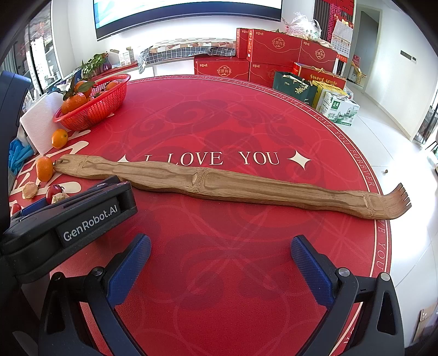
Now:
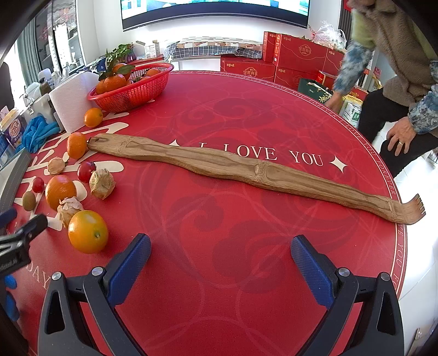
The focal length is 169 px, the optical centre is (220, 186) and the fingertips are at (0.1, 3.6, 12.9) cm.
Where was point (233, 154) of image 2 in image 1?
[173, 165]
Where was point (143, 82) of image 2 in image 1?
[101, 98]
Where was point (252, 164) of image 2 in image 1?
[190, 173]
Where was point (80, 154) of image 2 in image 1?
[48, 177]
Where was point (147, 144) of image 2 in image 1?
[99, 163]
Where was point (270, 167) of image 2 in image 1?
[209, 175]
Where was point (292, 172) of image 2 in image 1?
[235, 178]
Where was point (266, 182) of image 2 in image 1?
[203, 192]
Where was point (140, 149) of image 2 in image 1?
[92, 169]
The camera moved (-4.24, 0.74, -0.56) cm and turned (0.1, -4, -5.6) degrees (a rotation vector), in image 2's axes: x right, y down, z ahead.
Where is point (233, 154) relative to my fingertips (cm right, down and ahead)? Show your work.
Same point in image 1: (173, 165)
Lens distortion: small
Without the rotation = (173, 165) rotated by (-0.1, 4, 5.6) degrees = (188, 162)
Disparity in x = 188 - 233 = -45 px
Pixels from centre = 188 - 220 = -32 px
Depth = (focal length * move right - pixels from centre * move ahead) / disparity = (169 * (-4.24) - (-32) * (-0.56)) / (-45) = (-716.56 - 17.92) / (-45) = -734.48 / (-45) = 16.3 cm
Right of the camera = (x - centre x) * depth / focal length = (233 - 220) * 16.3 / 169 = 1.3 cm
Down from the camera = (y - centre y) * depth / focal length = (154 - 186) * 16.3 / 169 = -3.1 cm
From the fingertips = (right, down, depth) - fingertips = (1.3, -3.1, 16.3) - (0.1, 3.6, 12.9) = (1.2, -6.7, 3.4) cm
Between the fingers? no
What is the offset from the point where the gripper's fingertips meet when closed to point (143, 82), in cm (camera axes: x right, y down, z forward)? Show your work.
Same point in image 1: (101, 98)
Lens distortion: too large to triangulate
Depth by eye ≈ 19.5 cm
Right of the camera ≈ -11.3 cm
Down from the camera ≈ -15.3 cm
From the fingertips = (right, down, depth) - fingertips = (-11.3, -15.3, 19.5) - (0.1, 3.6, 12.9) = (-11.4, -18.9, 6.6) cm
Between the fingers? no
